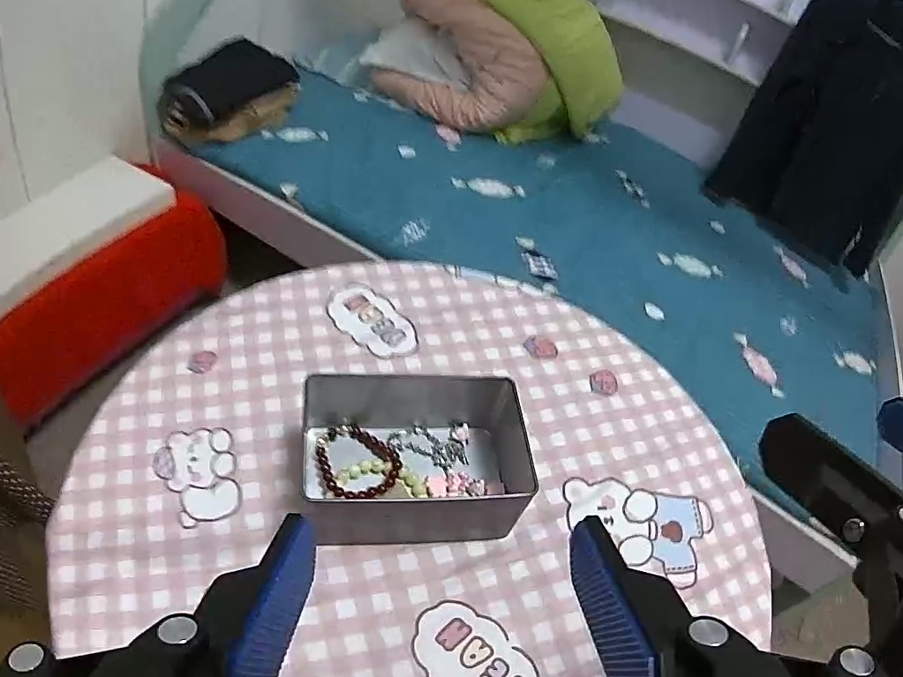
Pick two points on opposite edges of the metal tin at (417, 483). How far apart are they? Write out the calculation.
Actual span ~ 11.2 cm
Endpoints: (417, 375), (417, 543)
Apparent span = 543 - 375 = 168 px
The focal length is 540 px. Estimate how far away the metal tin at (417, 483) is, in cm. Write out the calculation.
Distance = focal length * actual span / apparent span = 540 * 11.2 / 168 = 36.0 cm
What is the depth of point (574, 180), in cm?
129.9
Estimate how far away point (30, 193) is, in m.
0.985
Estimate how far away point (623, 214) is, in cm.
123.8
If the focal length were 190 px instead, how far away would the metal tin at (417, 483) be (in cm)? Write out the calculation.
Distance = focal length * actual span / apparent span = 190 * 11.2 / 168 = 12.7 cm
